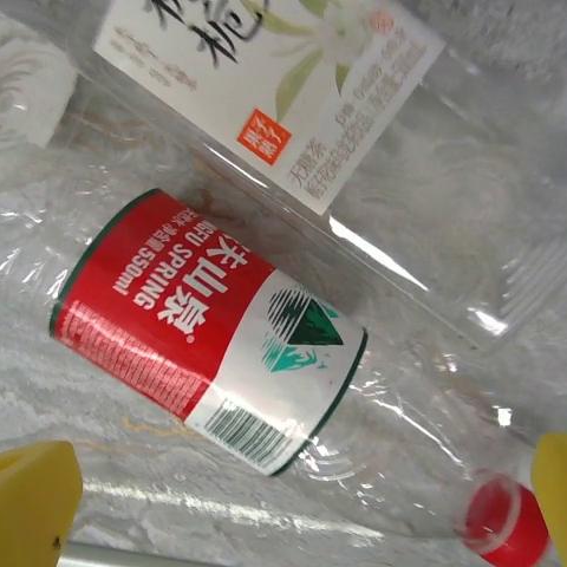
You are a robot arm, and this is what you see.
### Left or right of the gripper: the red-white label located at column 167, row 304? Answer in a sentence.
That's left.

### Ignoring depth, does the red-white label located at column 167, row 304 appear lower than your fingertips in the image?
No.

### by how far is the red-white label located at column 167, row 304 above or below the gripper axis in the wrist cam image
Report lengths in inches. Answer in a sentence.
Moving 0.2 inches up aligns it.

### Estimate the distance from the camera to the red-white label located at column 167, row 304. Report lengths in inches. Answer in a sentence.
The camera is 5.6 inches from the red-white label located at column 167, row 304.

